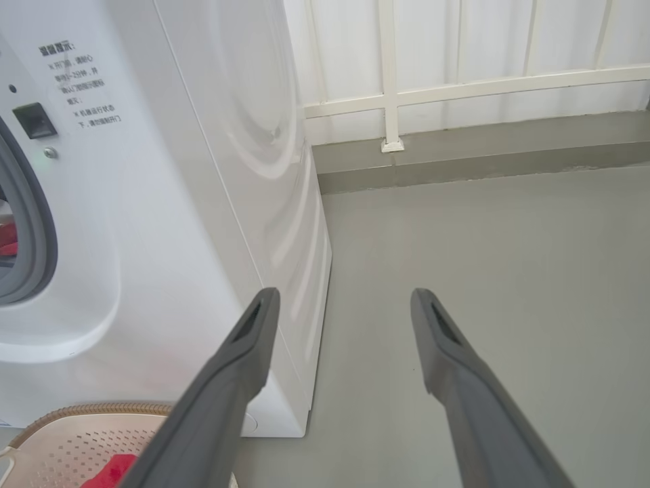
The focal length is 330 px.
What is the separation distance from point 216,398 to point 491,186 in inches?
38.64

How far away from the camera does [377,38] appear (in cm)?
90.0

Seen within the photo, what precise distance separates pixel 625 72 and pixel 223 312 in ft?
3.942

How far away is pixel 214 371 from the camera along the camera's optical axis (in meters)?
0.071

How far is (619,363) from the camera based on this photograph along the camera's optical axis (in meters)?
0.464

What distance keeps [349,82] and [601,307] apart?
0.835m

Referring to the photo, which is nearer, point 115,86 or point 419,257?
point 115,86

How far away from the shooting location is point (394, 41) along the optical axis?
2.789ft

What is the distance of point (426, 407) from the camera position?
0.473 m

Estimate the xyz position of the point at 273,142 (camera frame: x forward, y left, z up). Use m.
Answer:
(0.408, 0.062, 0.123)

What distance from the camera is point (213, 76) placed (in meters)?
0.270

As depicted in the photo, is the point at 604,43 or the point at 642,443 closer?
the point at 642,443

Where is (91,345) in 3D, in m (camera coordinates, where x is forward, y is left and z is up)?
(0.357, 0.250, -0.109)

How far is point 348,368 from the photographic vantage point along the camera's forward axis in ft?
1.804

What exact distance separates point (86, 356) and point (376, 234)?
0.618 metres

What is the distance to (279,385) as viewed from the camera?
14.92 inches

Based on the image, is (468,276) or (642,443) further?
(468,276)
